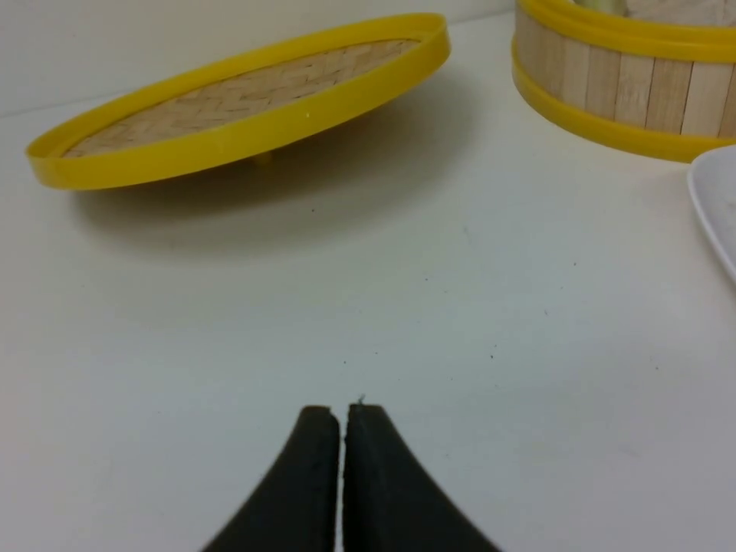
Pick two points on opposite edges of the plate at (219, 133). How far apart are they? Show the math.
Physical span: about 22.2 cm
Edges: (34, 173), (448, 43)
Span in pixels = sqrt((448 - 34)^2 + (173 - 43)^2) = 434 px
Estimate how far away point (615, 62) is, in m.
0.37
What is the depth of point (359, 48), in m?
0.48
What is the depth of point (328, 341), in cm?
31.9
